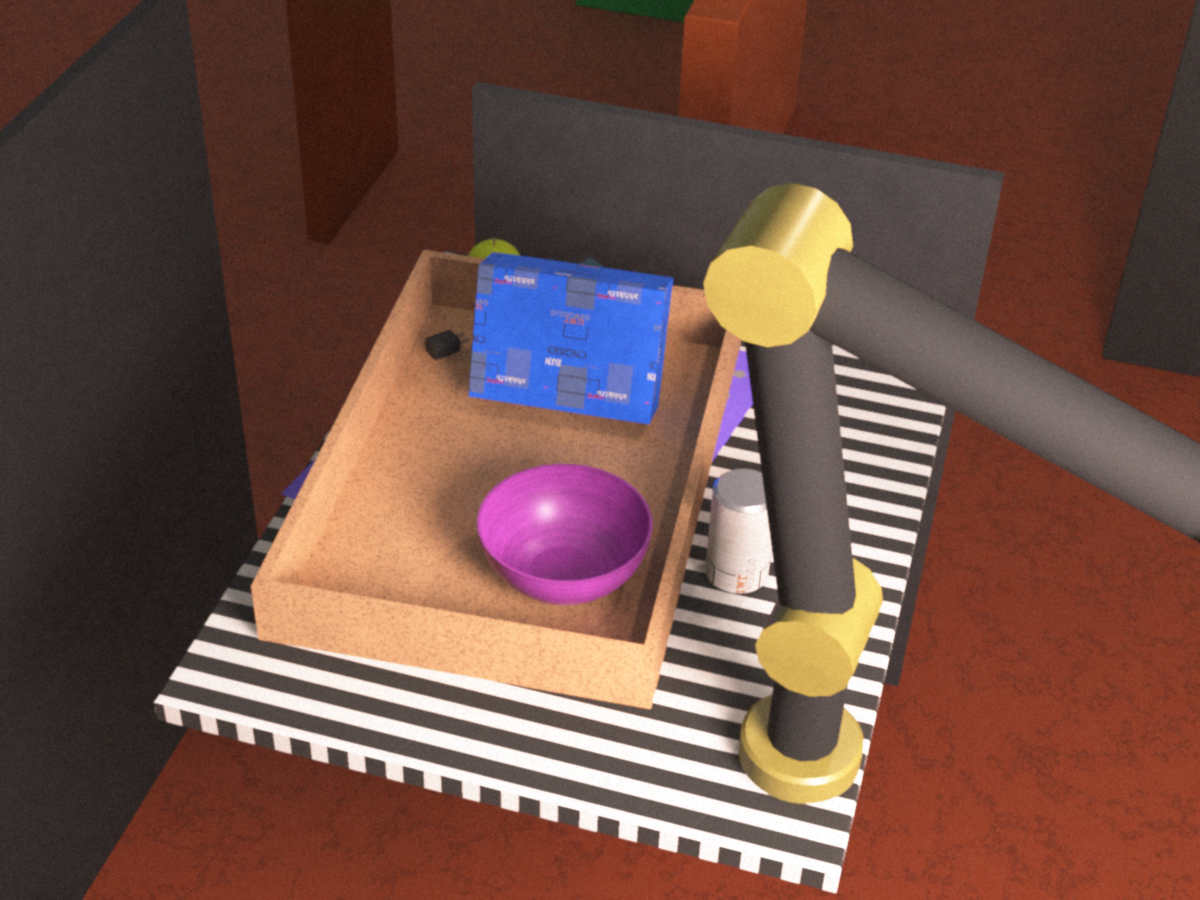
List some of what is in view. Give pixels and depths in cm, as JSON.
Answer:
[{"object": "can", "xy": [738, 533], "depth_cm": 177.2}, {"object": "plug", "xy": [444, 344], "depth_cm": 210.4}]

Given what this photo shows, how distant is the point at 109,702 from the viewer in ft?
7.808

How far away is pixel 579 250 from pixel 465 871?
0.884 metres

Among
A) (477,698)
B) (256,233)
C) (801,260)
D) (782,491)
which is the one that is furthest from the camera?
(256,233)

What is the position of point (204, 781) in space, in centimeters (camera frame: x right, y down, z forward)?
(-58.1, 48.7, 258.6)

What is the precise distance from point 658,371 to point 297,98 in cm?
169.3

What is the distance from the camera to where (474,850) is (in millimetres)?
2507

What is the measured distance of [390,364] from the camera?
2049mm

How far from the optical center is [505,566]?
1743mm

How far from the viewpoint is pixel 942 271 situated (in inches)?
89.46

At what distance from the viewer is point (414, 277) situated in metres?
2.119

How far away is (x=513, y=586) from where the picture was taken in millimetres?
1765

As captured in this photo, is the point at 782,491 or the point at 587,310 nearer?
the point at 782,491

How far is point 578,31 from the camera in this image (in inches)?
173.43

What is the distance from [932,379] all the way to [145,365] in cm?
127.2

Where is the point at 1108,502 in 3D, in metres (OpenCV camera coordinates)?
(0.899, 0.093, 3.113)

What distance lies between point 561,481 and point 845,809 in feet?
1.545

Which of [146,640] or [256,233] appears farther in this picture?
[256,233]
